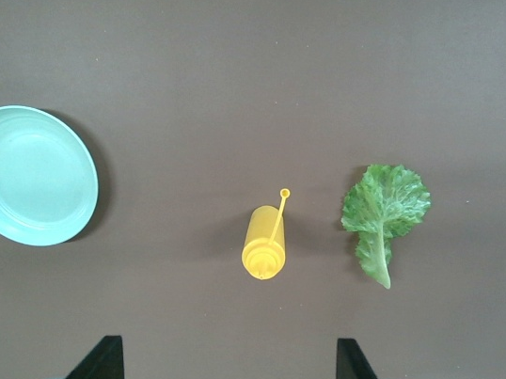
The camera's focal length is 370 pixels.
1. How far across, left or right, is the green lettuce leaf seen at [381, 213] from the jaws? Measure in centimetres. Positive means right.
+18.5
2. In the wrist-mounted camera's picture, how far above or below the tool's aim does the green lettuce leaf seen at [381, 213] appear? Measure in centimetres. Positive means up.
+2.2
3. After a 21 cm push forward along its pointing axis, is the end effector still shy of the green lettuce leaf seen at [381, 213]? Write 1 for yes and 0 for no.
1
